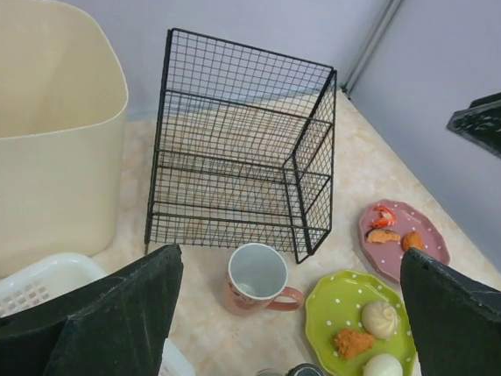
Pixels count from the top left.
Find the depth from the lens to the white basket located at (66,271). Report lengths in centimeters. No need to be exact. 42 centimetres
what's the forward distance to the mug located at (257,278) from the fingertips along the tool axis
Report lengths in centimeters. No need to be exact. 19 centimetres
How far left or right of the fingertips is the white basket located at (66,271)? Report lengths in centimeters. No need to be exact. left: 25 centimetres
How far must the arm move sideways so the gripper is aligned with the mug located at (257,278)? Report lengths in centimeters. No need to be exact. left: 4 centimetres
